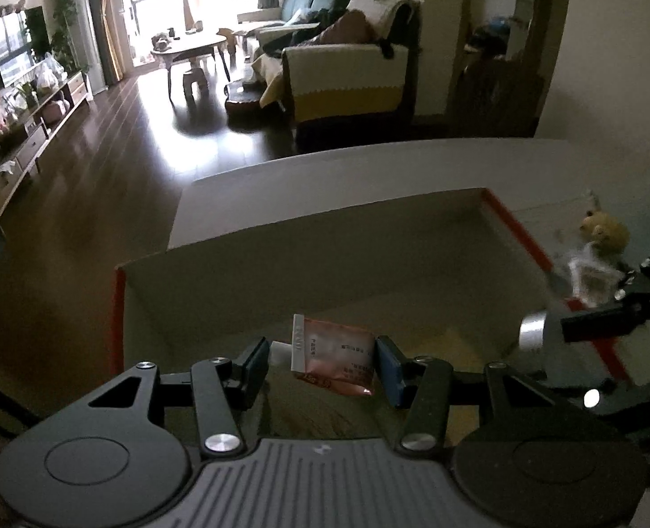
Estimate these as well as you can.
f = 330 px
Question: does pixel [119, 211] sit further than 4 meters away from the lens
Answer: no

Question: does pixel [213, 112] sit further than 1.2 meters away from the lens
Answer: yes

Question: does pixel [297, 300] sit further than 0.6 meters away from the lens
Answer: no

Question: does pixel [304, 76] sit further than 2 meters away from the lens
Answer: no

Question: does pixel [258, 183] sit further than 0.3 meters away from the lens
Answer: yes

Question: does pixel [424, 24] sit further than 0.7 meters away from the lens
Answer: yes

